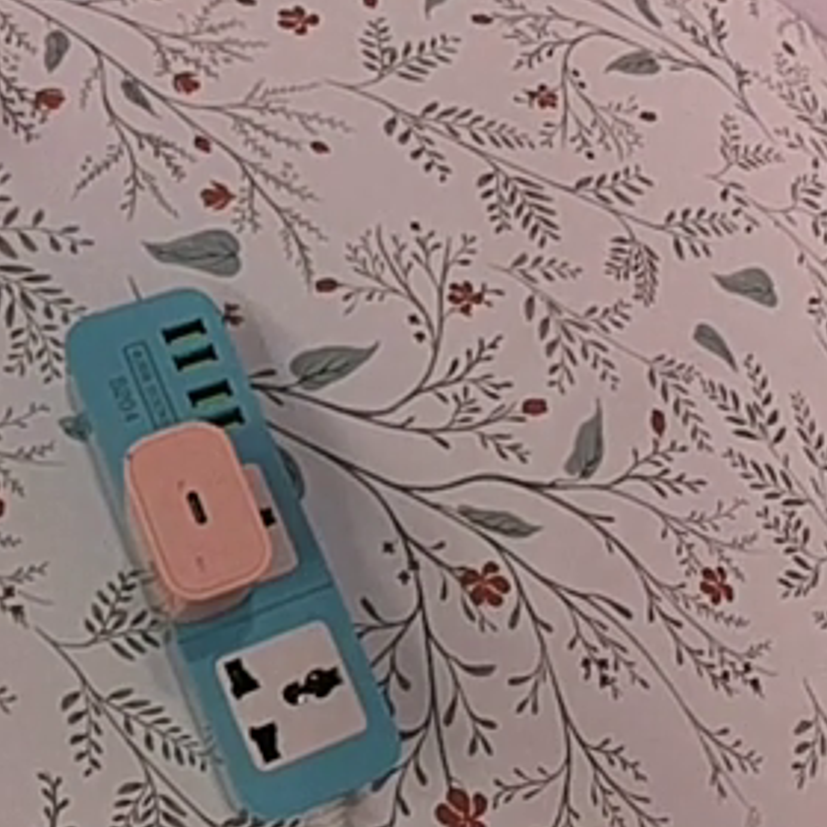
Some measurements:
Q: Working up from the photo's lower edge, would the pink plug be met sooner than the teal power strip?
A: no
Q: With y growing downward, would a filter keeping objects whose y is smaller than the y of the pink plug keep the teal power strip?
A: no
